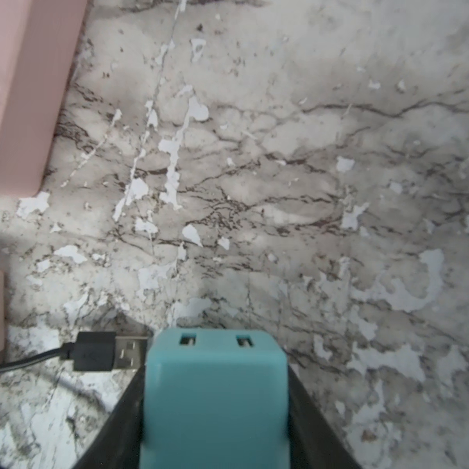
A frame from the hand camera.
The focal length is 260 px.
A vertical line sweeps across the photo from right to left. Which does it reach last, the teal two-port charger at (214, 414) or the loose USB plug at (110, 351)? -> the loose USB plug
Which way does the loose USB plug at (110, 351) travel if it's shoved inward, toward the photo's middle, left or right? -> right
